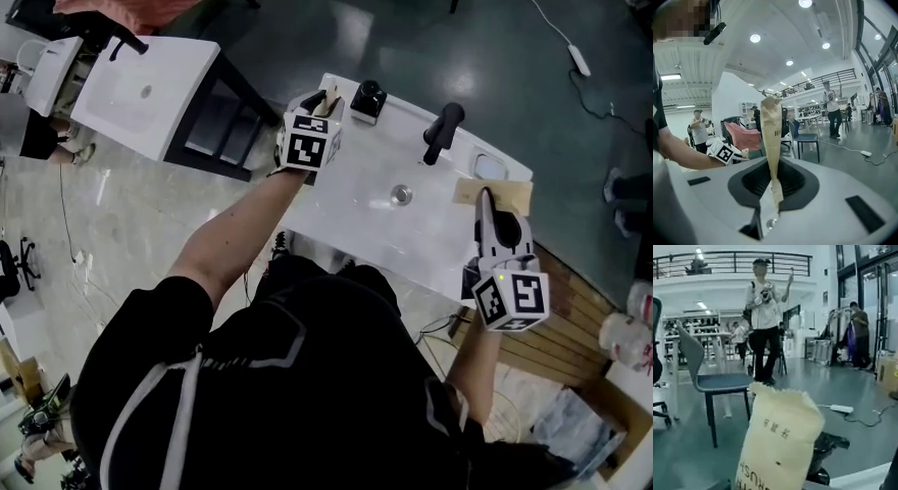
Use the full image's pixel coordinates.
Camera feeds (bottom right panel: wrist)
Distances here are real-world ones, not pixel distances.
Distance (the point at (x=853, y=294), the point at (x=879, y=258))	119 centimetres
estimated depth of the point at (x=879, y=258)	337 centimetres
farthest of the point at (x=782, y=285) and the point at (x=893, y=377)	the point at (x=782, y=285)
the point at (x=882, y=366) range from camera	273 centimetres
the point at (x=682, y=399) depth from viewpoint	190 centimetres
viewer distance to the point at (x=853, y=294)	445 centimetres
